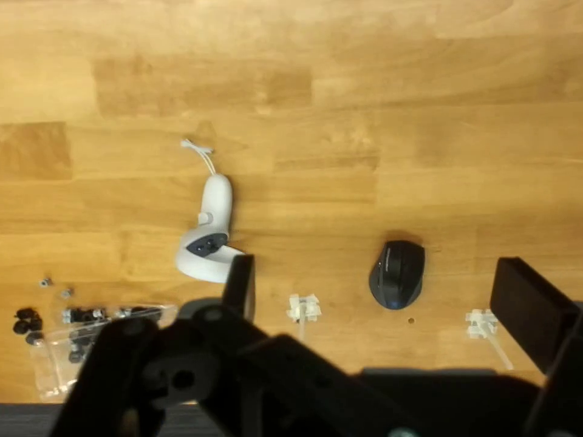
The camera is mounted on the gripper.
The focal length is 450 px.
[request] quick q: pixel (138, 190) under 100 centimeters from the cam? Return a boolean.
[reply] true
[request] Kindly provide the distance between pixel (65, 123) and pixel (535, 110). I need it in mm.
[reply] 592 millimeters
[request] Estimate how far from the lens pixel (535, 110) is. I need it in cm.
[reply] 54.2 centimeters
